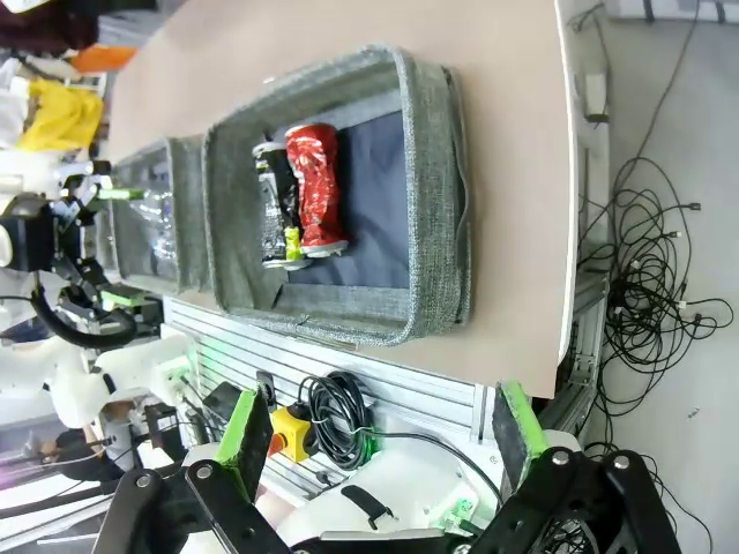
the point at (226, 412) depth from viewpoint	735 mm
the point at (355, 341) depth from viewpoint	321 mm
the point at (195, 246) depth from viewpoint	522 mm
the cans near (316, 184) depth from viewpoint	388 mm
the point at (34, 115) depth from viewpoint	1758 mm
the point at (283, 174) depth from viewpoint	412 mm
